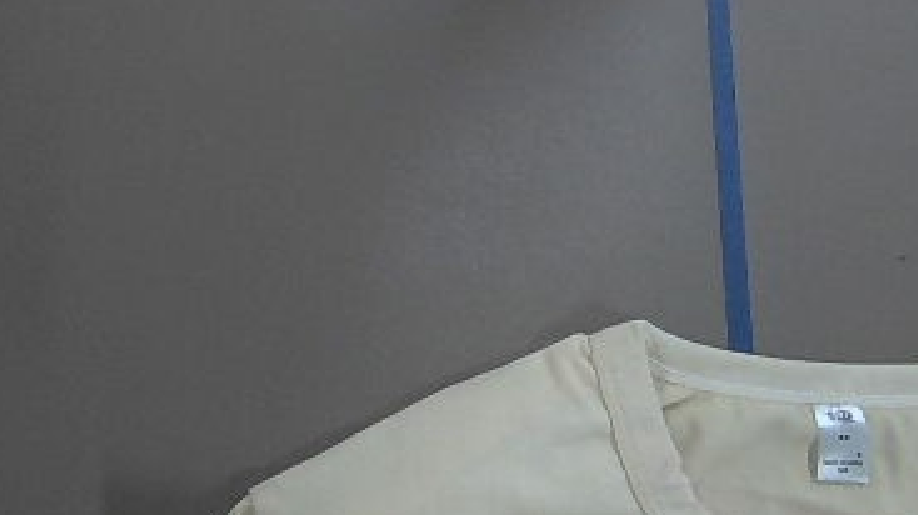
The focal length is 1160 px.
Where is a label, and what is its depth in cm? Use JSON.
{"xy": [839, 421], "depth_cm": 39.6}
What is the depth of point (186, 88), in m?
0.358
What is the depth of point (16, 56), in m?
0.343
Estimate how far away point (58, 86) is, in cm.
34.4
